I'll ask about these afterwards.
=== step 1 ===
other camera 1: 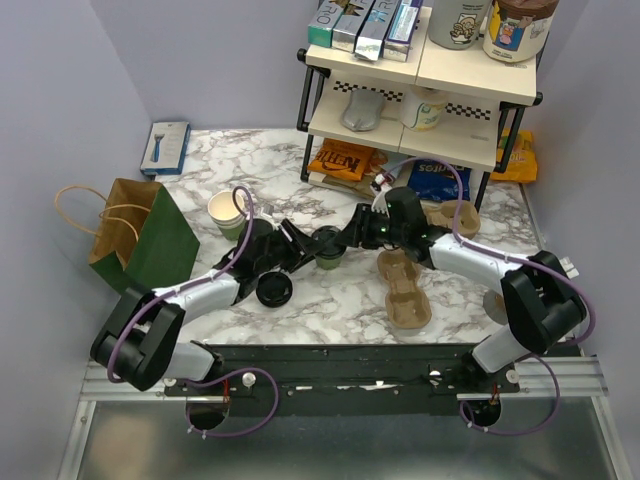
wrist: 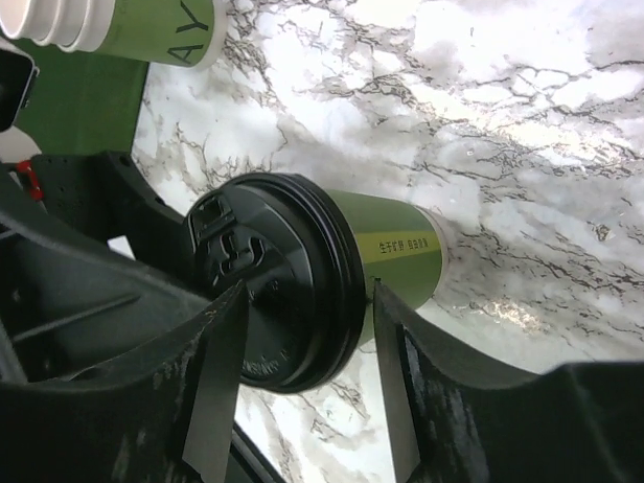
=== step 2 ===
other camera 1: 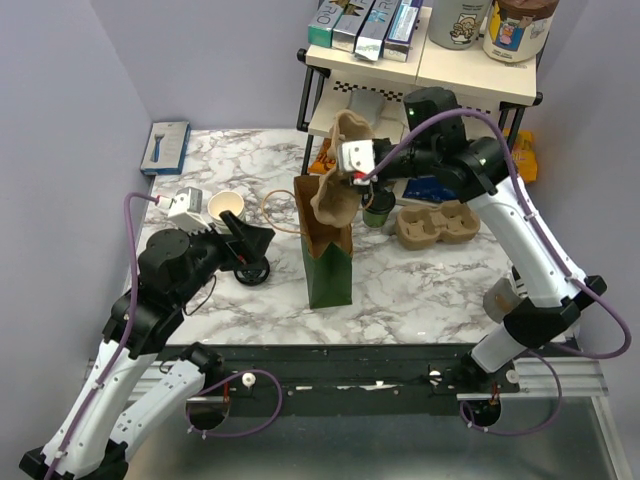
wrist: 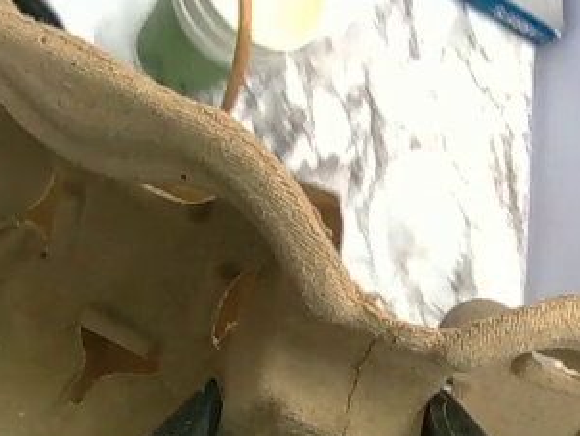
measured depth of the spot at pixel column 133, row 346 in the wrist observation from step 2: 164 mm
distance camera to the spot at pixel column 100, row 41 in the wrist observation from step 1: 284 mm
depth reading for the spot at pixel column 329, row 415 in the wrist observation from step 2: 120 mm
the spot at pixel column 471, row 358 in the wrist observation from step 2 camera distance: 114 mm
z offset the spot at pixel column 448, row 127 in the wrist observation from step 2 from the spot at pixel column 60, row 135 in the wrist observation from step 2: 614 mm
